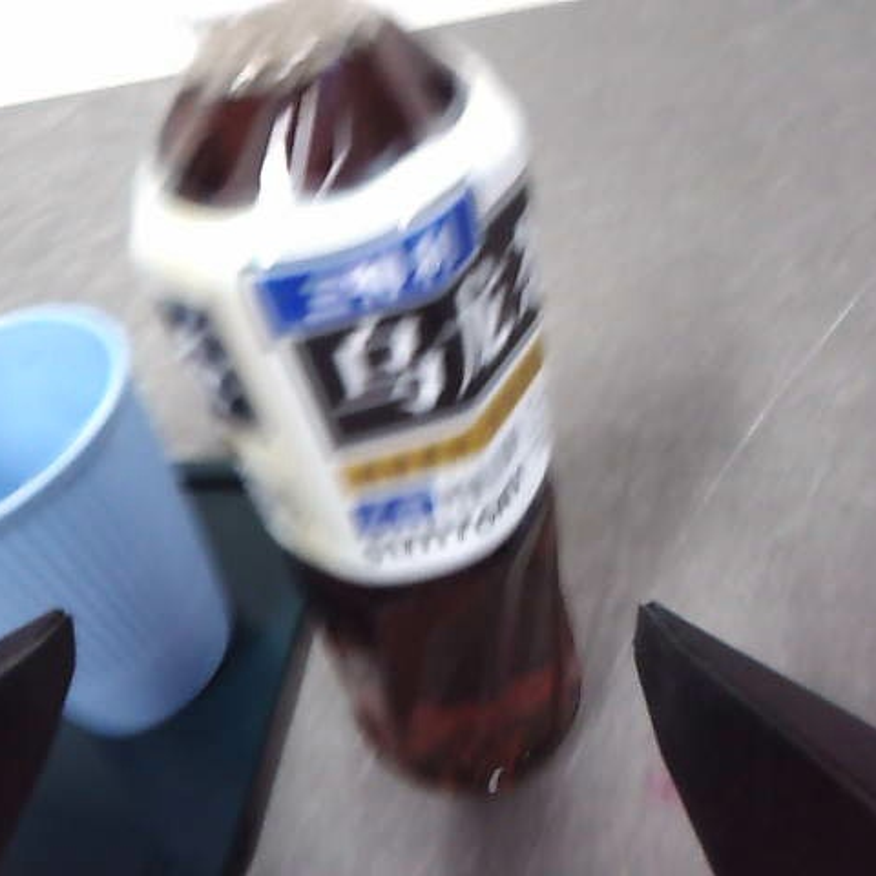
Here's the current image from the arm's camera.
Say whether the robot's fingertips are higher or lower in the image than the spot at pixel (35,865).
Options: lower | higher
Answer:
higher
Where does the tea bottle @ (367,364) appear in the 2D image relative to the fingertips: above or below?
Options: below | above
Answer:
above
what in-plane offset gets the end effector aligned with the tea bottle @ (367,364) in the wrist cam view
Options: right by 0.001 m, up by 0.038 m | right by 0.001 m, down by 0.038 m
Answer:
right by 0.001 m, up by 0.038 m
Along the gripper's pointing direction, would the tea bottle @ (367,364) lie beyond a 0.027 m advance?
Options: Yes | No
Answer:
No
